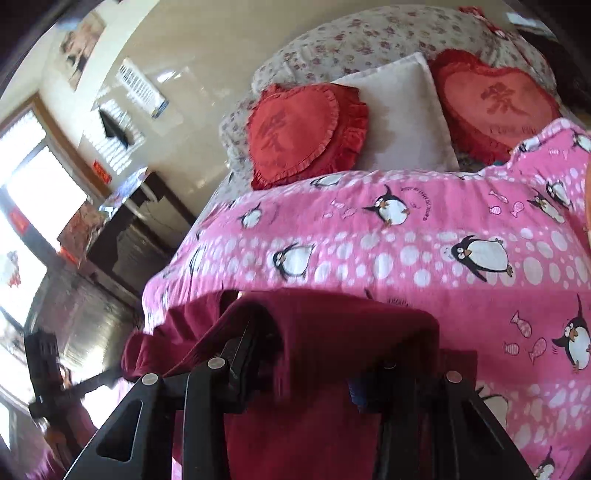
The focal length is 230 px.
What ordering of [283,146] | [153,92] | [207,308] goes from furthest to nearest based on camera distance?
[153,92], [283,146], [207,308]

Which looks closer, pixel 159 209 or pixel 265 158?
pixel 265 158

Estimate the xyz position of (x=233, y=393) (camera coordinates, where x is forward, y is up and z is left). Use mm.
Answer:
(64, -43, 21)

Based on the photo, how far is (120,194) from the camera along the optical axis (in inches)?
50.44

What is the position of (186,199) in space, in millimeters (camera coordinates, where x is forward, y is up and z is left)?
(1625, 505, 890)

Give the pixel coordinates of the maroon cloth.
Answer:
(332, 332)

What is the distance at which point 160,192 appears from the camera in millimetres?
1451

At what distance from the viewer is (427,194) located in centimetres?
20.7

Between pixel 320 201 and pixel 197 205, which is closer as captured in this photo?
pixel 320 201

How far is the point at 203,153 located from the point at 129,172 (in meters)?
0.878

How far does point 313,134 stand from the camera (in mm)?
472

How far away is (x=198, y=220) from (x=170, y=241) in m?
1.632

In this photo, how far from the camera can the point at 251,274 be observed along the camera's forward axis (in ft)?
0.896

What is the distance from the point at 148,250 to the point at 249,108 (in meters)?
2.088

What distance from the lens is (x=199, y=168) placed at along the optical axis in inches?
53.47

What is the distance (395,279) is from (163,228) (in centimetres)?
227.6

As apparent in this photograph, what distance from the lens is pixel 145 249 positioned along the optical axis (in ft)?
6.828

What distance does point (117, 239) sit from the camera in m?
1.165
